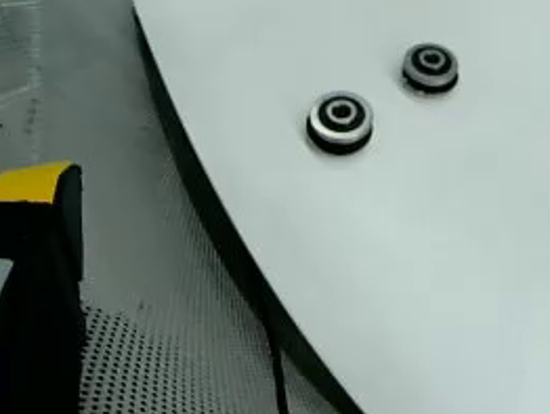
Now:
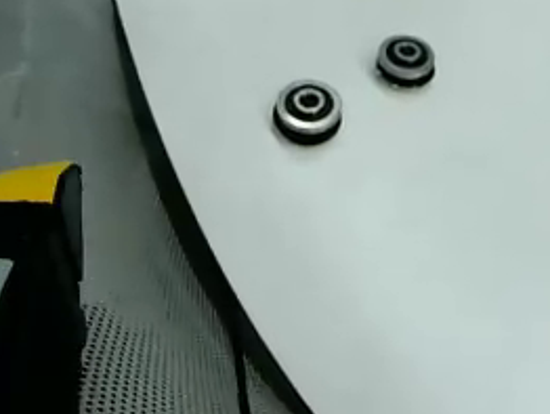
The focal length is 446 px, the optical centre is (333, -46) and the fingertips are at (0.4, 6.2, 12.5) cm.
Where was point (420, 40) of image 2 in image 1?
[444, 48]
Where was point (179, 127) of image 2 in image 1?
[214, 141]
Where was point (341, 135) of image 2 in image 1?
[372, 144]
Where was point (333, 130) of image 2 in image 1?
[365, 139]
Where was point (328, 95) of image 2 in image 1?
[359, 105]
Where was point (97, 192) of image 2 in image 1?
[131, 207]
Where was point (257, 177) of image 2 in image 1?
[292, 188]
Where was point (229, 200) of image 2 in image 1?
[269, 213]
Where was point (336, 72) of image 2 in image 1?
[365, 82]
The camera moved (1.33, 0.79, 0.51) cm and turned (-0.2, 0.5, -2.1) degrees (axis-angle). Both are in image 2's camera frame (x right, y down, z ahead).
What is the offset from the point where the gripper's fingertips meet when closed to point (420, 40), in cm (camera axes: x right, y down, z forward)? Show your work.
In image 1: (444, 48)
Lens distortion: too large to triangulate
Estimated depth ≈ 32.4 cm
Right of the camera ≈ 6.5 cm
Down from the camera ≈ 6.5 cm
From the fingertips = (right, down, depth) − fingertips = (6.5, 6.5, 32.4) − (0.4, 6.2, 12.5) = (6.1, 0.3, 19.9) cm
Is that point where the fingertips would close? no
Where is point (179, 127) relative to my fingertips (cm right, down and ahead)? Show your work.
In image 1: (214, 141)
Lens distortion: too large to triangulate
Estimated depth ≈ 26.5 cm
Right of the camera ≈ -10.1 cm
Down from the camera ≈ 11.3 cm
From the fingertips = (right, down, depth) − fingertips = (-10.1, 11.3, 26.5) − (0.4, 6.2, 12.5) = (-10.5, 5.1, 14.0) cm
Is that point where the fingertips would close? no
